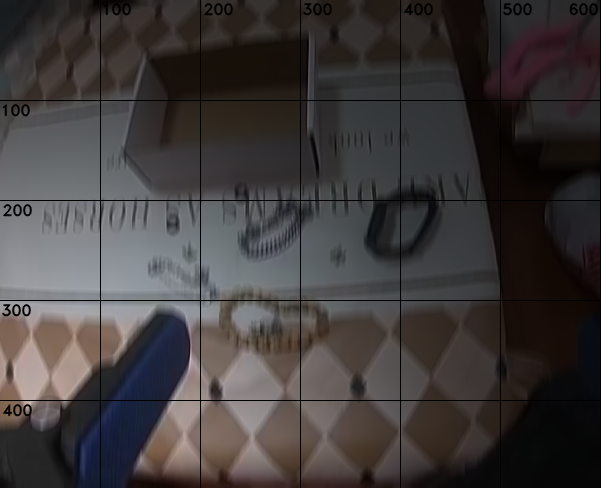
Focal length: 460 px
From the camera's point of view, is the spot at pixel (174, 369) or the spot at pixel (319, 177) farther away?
The spot at pixel (319, 177).
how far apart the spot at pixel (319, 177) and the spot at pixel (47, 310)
316 millimetres.
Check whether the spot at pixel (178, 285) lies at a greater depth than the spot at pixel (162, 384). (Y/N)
Y.
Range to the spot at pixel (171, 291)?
419 millimetres.
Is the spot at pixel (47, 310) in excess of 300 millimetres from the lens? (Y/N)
Y.
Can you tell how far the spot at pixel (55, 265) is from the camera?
445 millimetres.
